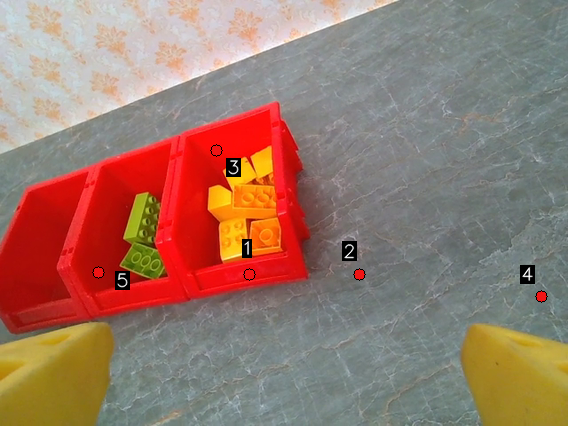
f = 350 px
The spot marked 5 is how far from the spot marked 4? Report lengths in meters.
0.423 m
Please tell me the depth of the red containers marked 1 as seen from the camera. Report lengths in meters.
0.318 m
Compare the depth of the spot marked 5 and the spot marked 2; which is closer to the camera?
the spot marked 2
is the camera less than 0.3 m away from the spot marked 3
no
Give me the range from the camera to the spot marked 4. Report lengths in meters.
0.261 m
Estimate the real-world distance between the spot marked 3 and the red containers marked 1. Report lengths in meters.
0.161 m
